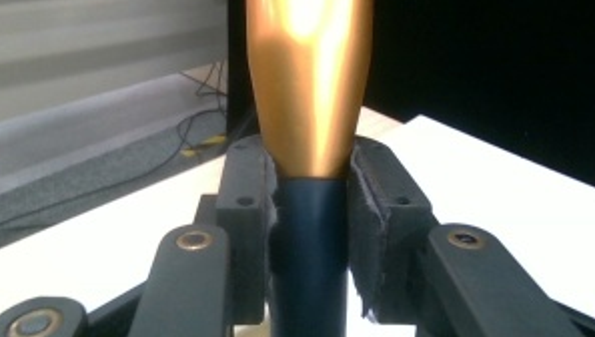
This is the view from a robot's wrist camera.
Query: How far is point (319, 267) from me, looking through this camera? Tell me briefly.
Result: The range from the camera to point (319, 267) is 92 mm.
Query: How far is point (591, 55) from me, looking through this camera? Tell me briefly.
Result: The range from the camera to point (591, 55) is 695 mm.
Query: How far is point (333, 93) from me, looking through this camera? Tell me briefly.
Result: The range from the camera to point (333, 93) is 83 mm.
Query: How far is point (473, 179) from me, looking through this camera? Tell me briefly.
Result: The range from the camera to point (473, 179) is 452 mm.
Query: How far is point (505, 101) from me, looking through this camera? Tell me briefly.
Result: The range from the camera to point (505, 101) is 820 mm.
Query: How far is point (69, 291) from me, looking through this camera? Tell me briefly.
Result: The range from the camera to point (69, 291) is 294 mm.
